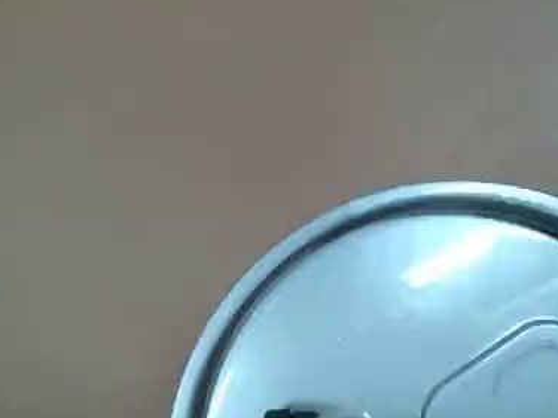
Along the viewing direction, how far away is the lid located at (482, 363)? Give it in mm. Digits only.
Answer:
153
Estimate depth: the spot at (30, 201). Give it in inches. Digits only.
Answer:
15.8
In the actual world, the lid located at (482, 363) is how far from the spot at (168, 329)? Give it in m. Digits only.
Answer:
0.257
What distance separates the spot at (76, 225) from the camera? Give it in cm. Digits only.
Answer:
39.4
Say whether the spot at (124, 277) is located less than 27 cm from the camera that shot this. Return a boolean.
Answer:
false
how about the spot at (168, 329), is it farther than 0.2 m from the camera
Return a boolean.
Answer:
true
